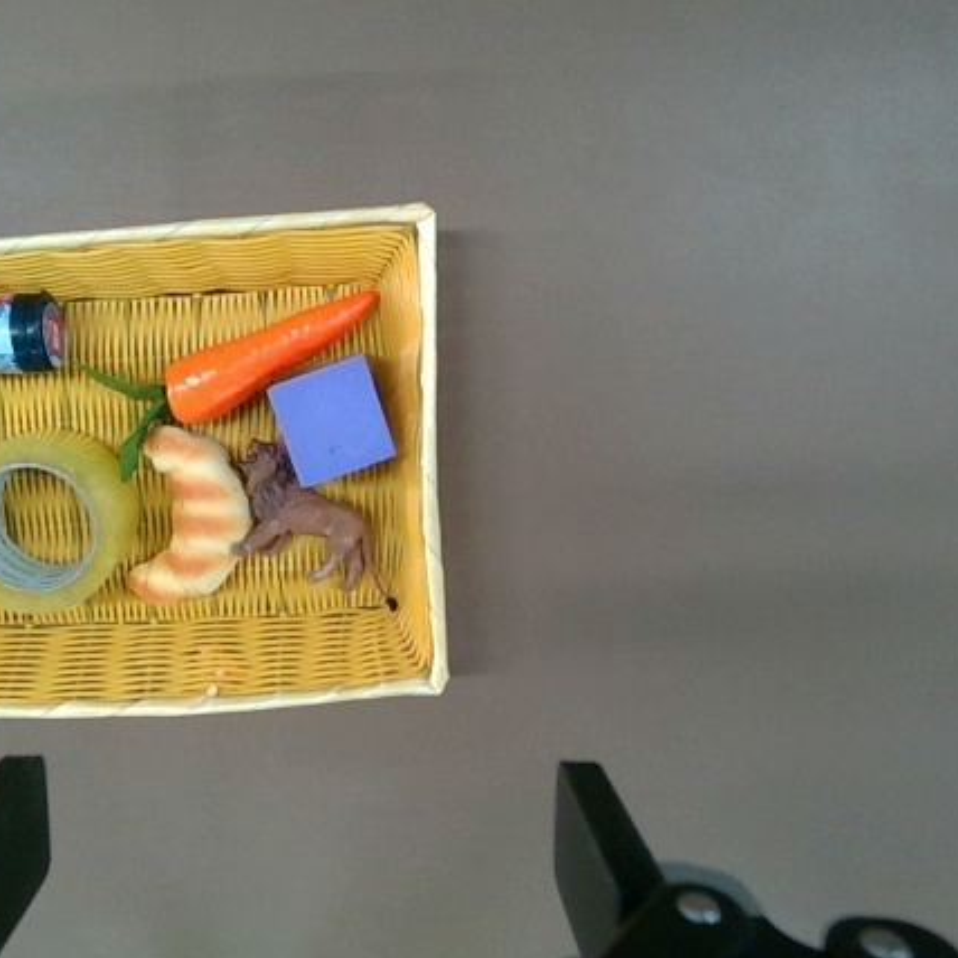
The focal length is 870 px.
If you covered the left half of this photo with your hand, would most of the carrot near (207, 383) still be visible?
No

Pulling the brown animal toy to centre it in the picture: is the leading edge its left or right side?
Right

